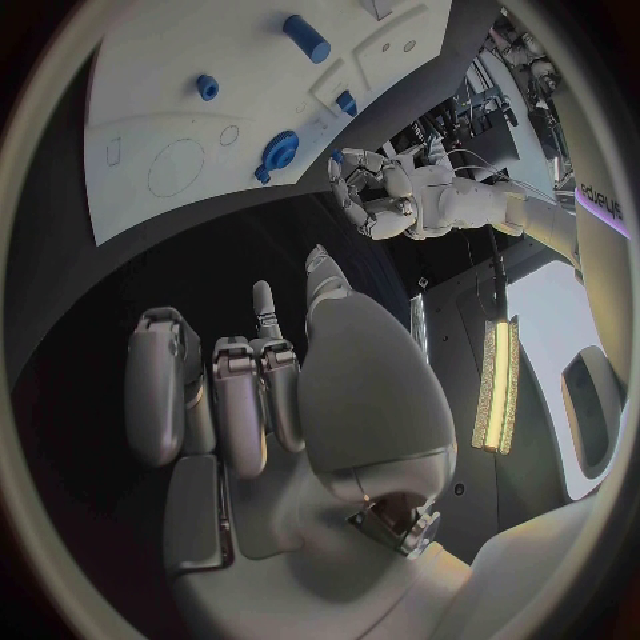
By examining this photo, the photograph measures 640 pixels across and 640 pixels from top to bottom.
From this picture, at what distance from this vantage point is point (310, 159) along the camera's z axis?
0.321 metres

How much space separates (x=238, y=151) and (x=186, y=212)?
9.7 cm

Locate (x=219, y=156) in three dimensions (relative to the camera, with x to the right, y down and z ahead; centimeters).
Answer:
(-10.9, -14.9, 15.6)

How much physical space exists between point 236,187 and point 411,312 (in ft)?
11.582

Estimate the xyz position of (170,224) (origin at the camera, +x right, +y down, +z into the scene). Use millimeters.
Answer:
(-192, -100, 180)

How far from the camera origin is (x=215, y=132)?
12.4 cm

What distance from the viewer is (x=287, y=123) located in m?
0.181

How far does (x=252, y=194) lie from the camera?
304 mm

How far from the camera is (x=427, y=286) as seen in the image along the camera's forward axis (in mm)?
3111

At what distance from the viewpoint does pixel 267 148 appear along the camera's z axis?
0.201m

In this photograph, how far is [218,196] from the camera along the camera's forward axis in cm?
22.4

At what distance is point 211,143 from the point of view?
0.132m

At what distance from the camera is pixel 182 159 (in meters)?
0.119

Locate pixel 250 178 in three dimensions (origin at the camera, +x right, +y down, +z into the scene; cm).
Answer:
(-10.2, -17.8, 24.0)

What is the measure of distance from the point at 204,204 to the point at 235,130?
0.109 meters
